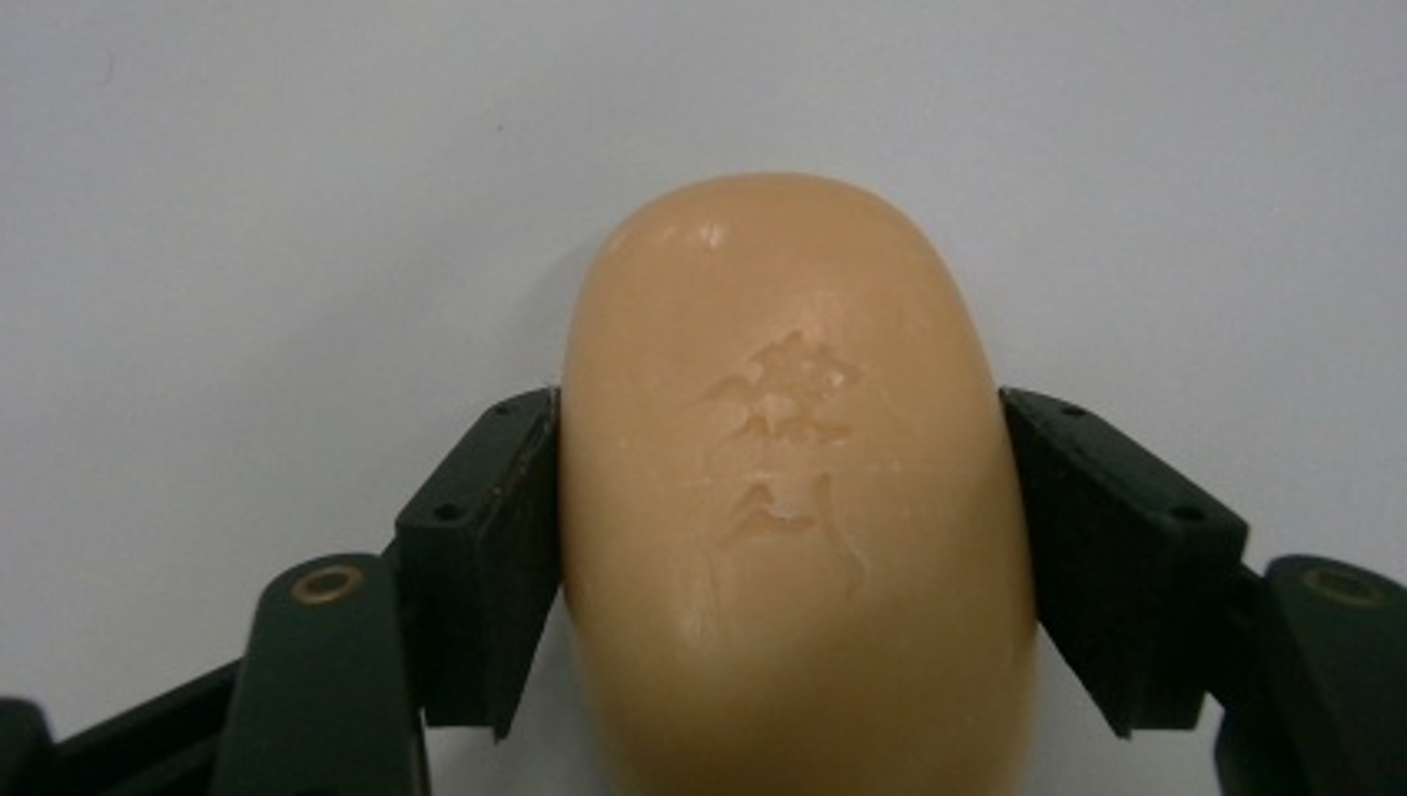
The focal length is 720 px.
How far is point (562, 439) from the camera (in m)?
0.09
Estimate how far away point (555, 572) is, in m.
0.09
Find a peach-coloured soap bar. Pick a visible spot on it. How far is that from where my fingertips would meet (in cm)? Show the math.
Where the fingertips would meet: at (765, 446), depth ≈ 11.4 cm
Peach-coloured soap bar: at (794, 535), depth ≈ 7.2 cm
Forward = object depth − fingertip depth = 7.2 − 11.4 = -4.2 cm
Right of the fingertips ≈ 0.0 cm
Down from the fingertips ≈ 0.6 cm
Distance = √(forward² + right² + down²) = √((-4.2)² + 0.0² + 0.6²) = 4.2 cm
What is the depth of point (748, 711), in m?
0.07
